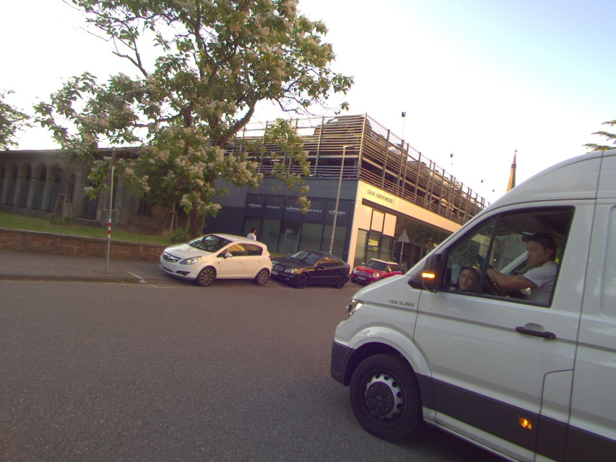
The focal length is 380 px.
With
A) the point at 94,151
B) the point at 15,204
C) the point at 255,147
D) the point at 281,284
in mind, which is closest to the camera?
the point at 94,151

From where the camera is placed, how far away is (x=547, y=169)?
2.76 metres

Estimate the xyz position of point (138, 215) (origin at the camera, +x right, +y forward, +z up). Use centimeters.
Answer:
(-1420, 3293, 122)

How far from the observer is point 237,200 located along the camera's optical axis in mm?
29062

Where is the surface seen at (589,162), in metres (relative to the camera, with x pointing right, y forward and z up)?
(2.01, 2.61, 0.47)

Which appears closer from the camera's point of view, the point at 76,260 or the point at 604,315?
the point at 604,315

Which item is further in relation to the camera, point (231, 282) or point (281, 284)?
point (281, 284)

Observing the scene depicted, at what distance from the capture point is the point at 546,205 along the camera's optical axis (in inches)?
108

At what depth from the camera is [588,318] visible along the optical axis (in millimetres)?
2356

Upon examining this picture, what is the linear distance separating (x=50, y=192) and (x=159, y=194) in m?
17.8

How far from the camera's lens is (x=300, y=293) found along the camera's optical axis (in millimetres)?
13347

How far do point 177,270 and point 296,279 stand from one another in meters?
4.79

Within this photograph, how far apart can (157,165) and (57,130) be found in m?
2.88

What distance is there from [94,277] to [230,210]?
19590mm

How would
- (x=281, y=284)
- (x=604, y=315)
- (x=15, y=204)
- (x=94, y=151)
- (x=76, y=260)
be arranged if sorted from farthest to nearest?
1. (x=15, y=204)
2. (x=281, y=284)
3. (x=76, y=260)
4. (x=94, y=151)
5. (x=604, y=315)

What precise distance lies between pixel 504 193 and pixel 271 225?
104 feet

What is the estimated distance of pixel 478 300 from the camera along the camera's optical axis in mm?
2857

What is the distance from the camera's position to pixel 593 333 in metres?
2.32

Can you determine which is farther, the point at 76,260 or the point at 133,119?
the point at 76,260

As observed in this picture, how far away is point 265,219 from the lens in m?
31.1

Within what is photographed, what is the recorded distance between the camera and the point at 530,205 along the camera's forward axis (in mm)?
2827

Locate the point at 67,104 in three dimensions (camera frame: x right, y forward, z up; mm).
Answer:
(-6796, 11273, 3441)

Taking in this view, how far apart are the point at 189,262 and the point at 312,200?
14598mm
